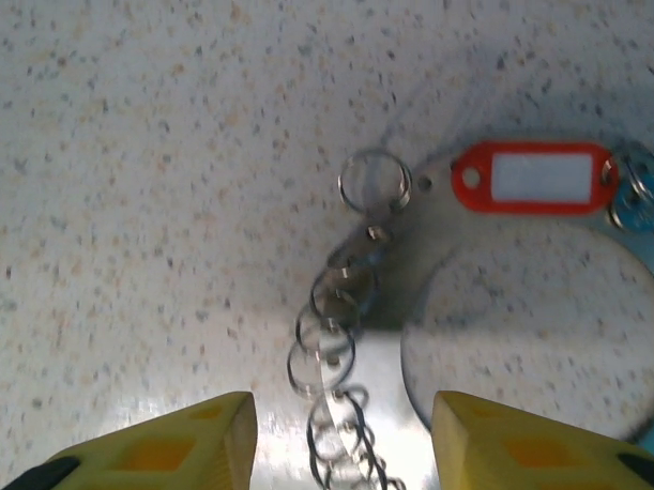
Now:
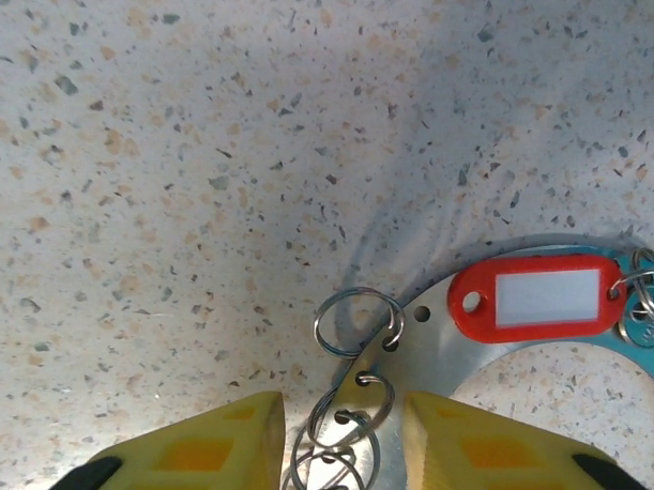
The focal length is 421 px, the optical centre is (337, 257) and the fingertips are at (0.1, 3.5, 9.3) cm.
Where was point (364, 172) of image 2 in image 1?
[417, 51]
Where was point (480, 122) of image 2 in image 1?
[522, 17]
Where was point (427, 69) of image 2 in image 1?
out of view
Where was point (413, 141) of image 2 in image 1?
[461, 29]
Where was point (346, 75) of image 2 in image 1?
out of view
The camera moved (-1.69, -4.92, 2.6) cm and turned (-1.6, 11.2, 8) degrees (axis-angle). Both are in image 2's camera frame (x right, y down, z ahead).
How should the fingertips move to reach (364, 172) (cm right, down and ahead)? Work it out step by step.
Same point in image 1: (417, 51)
Lens distortion: small
With the camera's turn undone = (417, 51) rotated by (1.6, -11.2, -8) degrees = (304, 35)
Shift in y = 35 − 172 = -137 px
Pixels from centre = 35 − 257 = -222 px
Depth = (focal length × move down − pixels from centre × move ahead) / shift = (421 × (-4.92) − (-222) × 2.6) / (-137) = (-2071.32 − (-577.2)) / (-137) = -1494.12 / (-137) = 10.9 cm
Right of the camera = (x − centre x) × depth / focal length = (364 − 337) × 10.9 / 421 = 0.7 cm
Down from the camera = (y − centre y) × depth / focal length = (172 − 257) × 10.9 / 421 = -2.2 cm
From the fingertips = (right, down, depth) − fingertips = (0.7, -2.2, 10.9) − (0.1, 3.5, 9.3) = (0.6, -5.7, 1.6) cm
Between the fingers? no
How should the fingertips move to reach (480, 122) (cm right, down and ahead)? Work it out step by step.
Same point in image 1: (522, 17)
Lens distortion: small
With the camera's turn undone = (522, 17) rotated by (1.6, -11.2, -8) degrees = (399, -2)
Shift in y = -2 − 122 = -124 px
Pixels from centre = -2 − 257 = -259 px
Depth = (focal length × move down − pixels from centre × move ahead) / shift = (421 × (-4.92) − (-259) × 2.6) / (-124) = (-2071.32 − (-673.4)) / (-124) = -1397.92 / (-124) = 11.3 cm
Right of the camera = (x − centre x) × depth / focal length = (480 − 337) × 11.3 / 421 = 3.8 cm
Down from the camera = (y − centre y) × depth / focal length = (122 − 257) × 11.3 / 421 = -3.6 cm
From the fingertips = (right, down, depth) − fingertips = (3.8, -3.6, 11.3) − (0.1, 3.5, 9.3) = (3.7, -7.1, 2.0) cm
Between the fingers? no
